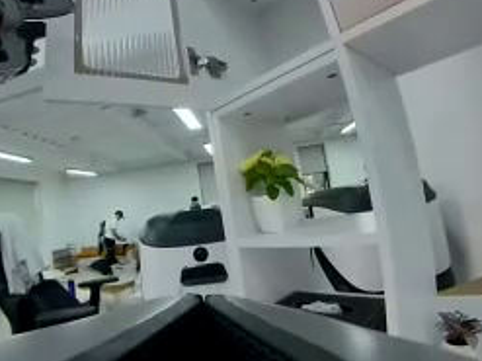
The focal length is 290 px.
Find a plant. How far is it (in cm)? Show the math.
Pixel: (268, 172)
Opposite edges: (245, 180), (296, 169)
Size in pixels = √((296 − 245)² + (180 − 169)²) = 52 px
True size ≈ 9.7 cm
Depth = focal length × true size / size in pixels = 290 × 9.7 / 52 = 54.1 cm
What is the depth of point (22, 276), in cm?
122.6
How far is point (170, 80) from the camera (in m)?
0.526
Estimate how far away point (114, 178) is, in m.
6.231
